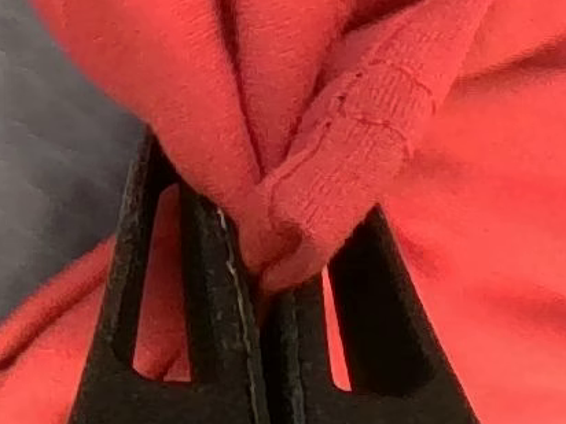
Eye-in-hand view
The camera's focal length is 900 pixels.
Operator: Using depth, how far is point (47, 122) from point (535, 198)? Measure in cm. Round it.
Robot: 8 cm.
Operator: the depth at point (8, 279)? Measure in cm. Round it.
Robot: 15 cm.
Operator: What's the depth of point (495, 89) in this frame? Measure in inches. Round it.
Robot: 5 in.
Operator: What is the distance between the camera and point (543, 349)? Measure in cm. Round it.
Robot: 16 cm.
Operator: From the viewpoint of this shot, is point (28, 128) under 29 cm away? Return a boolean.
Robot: True
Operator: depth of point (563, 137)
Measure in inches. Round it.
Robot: 6 in.
